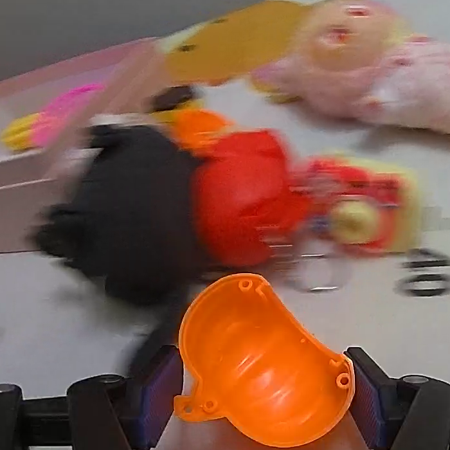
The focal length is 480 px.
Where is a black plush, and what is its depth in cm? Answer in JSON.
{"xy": [125, 228], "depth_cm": 19.0}
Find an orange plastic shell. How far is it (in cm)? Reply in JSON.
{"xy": [261, 373], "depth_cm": 13.1}
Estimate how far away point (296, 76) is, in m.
0.317
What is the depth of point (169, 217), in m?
0.199
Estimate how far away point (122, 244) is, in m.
0.190
